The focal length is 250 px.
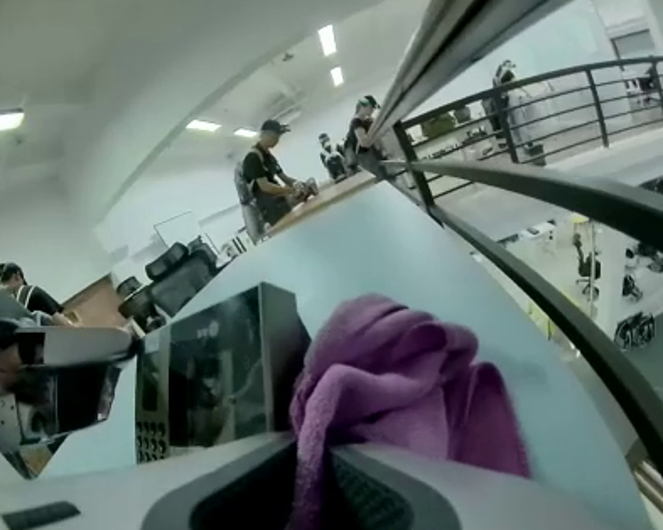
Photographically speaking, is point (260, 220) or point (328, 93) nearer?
point (260, 220)

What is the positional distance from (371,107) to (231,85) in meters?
1.466

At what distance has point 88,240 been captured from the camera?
2900 mm

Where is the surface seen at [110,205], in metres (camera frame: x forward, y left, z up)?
(2.884, 3.092, 0.978)

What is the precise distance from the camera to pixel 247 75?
2254mm

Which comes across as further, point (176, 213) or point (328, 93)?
point (328, 93)

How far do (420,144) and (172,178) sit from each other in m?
4.944

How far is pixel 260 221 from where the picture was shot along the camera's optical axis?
7.796 feet

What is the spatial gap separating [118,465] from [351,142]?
10.794ft

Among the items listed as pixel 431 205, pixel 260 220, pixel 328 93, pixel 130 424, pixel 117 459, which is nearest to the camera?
pixel 117 459

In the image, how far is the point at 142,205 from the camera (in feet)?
13.116

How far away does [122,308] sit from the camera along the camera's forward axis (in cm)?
252.3

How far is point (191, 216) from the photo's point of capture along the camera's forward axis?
5007mm

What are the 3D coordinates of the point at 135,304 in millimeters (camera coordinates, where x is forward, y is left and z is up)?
(2664, 2475, -430)

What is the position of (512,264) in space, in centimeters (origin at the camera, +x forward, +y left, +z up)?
(45.2, -35.2, 1.1)

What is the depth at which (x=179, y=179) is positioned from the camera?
503.2 cm

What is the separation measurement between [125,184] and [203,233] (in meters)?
2.458

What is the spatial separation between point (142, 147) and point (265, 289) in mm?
3486

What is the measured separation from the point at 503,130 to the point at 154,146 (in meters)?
3.645

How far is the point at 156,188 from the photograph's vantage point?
4391 mm

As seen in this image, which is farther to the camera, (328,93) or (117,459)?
(328,93)

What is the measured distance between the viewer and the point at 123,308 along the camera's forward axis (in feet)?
8.322

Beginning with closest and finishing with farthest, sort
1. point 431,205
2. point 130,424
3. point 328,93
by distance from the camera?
point 130,424
point 431,205
point 328,93
